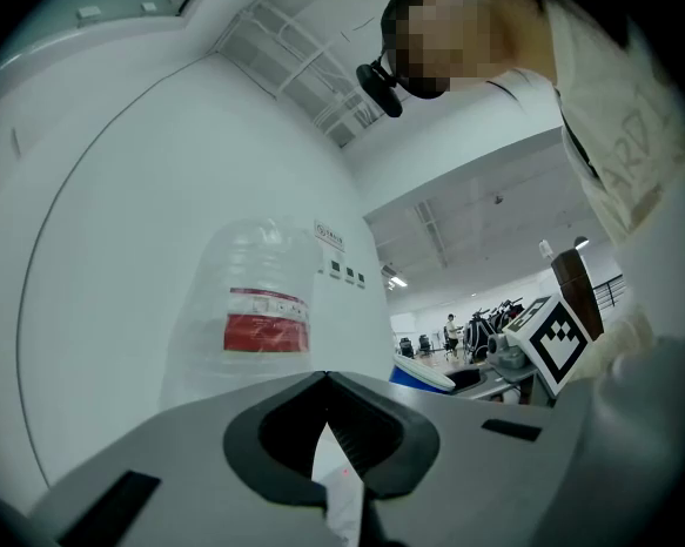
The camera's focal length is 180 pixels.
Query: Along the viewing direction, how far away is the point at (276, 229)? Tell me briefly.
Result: Roughly 34.9 cm from the viewpoint.
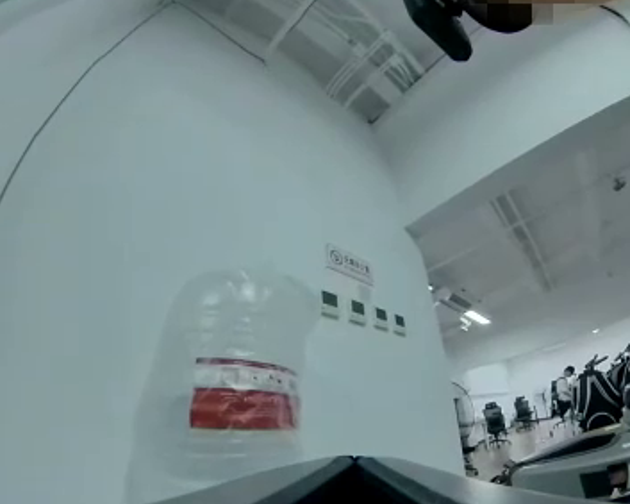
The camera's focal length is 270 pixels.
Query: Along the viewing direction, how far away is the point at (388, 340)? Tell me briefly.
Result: Roughly 103.6 cm from the viewpoint.
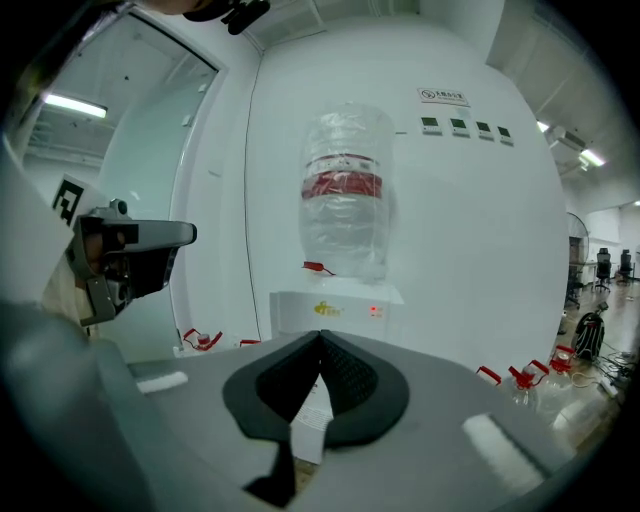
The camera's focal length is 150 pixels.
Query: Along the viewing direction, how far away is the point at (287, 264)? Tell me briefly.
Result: Roughly 65.8 cm from the viewpoint.
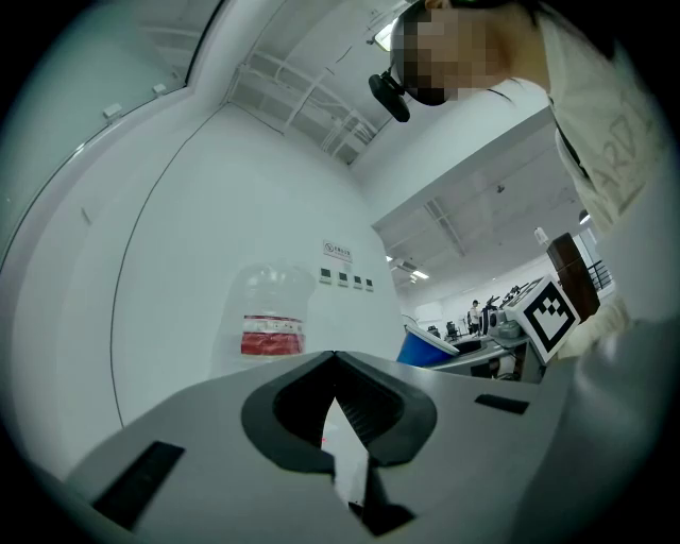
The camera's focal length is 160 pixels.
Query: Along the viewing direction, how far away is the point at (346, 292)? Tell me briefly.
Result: Roughly 101.9 cm from the viewpoint.
